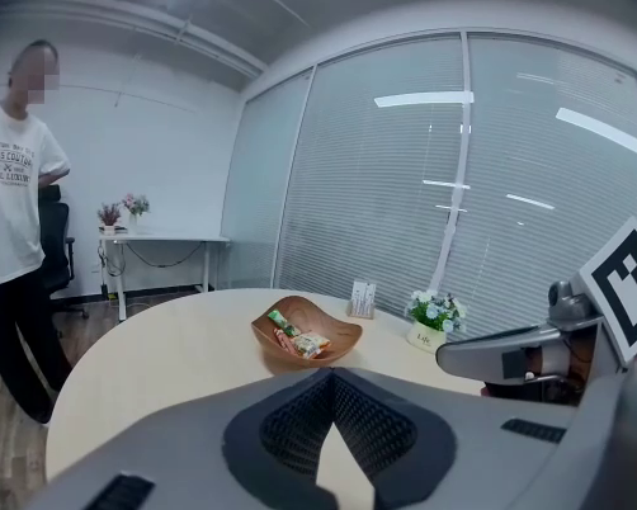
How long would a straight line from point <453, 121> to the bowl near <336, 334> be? Around 1.070m.
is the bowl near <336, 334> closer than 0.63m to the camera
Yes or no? Yes.
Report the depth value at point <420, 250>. Around 0.820m.
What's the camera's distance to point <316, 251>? Around 1.211m.
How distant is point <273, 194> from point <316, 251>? Around 0.638m.
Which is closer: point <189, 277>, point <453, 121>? Point <453, 121>.
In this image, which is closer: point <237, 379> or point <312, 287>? Point <237, 379>.
